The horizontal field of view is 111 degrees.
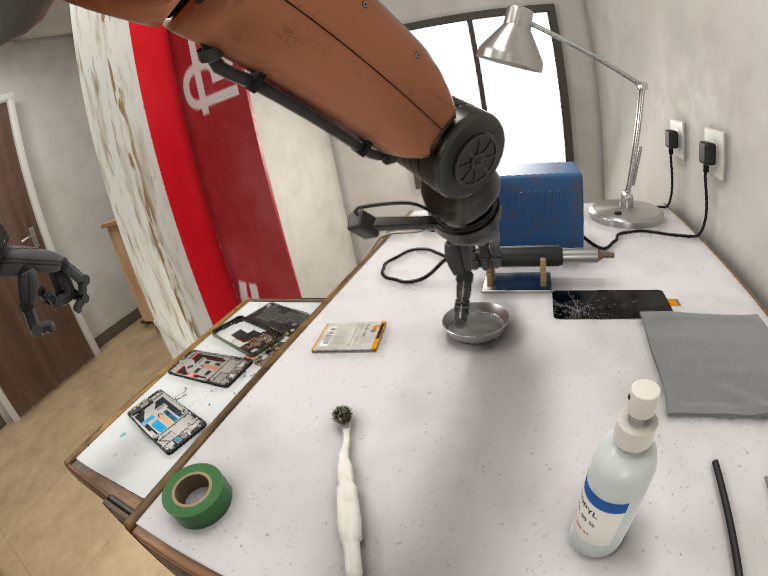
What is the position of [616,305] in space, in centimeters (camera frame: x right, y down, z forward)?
(29.4, 2.2, 44.5)

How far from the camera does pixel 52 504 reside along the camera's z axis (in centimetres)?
116.3

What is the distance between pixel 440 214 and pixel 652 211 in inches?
24.50

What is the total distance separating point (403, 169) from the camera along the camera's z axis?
6.492ft

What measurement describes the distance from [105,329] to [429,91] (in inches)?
131.06

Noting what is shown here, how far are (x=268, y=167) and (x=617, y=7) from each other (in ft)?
4.733

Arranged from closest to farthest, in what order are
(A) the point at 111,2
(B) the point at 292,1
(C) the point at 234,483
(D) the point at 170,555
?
(A) the point at 111,2 → (B) the point at 292,1 → (D) the point at 170,555 → (C) the point at 234,483

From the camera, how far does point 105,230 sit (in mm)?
2621

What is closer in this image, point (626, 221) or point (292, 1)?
point (292, 1)

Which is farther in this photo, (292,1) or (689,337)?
(689,337)

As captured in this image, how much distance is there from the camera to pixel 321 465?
12.55 inches

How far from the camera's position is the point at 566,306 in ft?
1.539

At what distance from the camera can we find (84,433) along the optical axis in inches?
63.93

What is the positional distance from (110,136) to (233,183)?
43.3 centimetres

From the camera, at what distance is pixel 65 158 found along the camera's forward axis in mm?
2211

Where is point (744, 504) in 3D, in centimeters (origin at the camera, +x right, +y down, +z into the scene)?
(26.4, 15.8, 17.4)

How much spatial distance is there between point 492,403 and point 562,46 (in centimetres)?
175.4

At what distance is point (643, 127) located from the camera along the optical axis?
91.3cm

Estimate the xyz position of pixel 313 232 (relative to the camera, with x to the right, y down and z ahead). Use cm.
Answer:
(-34.2, -27.0, 190.0)

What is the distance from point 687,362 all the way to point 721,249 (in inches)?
14.51

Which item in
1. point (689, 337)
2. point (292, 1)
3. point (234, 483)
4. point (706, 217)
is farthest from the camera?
point (706, 217)

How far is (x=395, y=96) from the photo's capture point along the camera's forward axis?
0.196 metres
